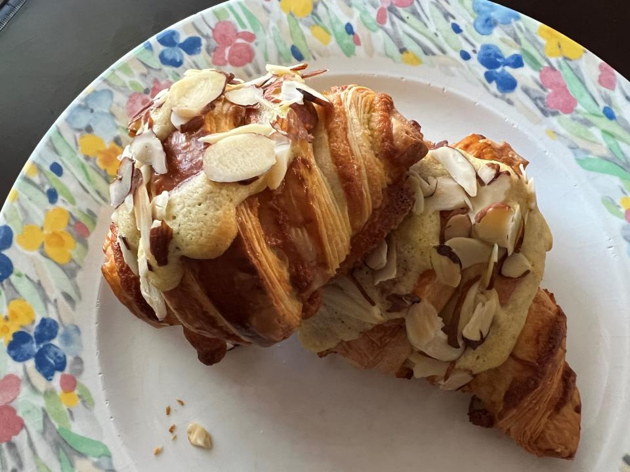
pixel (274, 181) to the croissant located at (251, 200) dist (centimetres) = 1
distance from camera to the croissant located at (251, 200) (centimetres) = 30
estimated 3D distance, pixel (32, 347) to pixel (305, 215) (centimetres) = 16
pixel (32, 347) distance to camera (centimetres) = 39
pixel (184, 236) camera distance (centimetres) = 30
